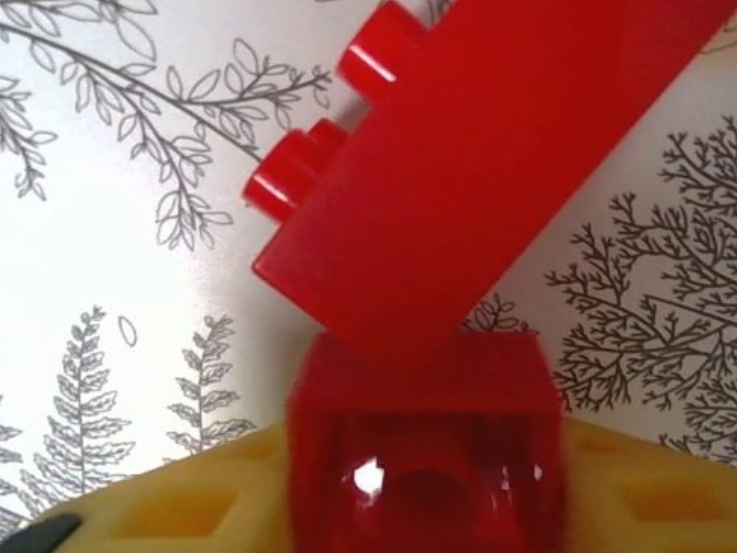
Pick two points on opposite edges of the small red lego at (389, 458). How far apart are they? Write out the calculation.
Real size ≈ 3.4 cm
Edges: (289, 458), (560, 458)
Size in pixels = 560 - 289 = 271 px
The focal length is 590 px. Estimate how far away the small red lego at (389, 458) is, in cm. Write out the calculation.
Depth = focal length * real size / size in pixels = 590 * 3.4 / 271 = 7.4 cm
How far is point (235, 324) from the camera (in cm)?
9.1
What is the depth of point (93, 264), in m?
0.089
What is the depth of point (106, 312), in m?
0.091
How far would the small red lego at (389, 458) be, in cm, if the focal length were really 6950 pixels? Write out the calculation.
Depth = focal length * real size / size in pixels = 6950 * 3.4 / 271 = 87.2 cm
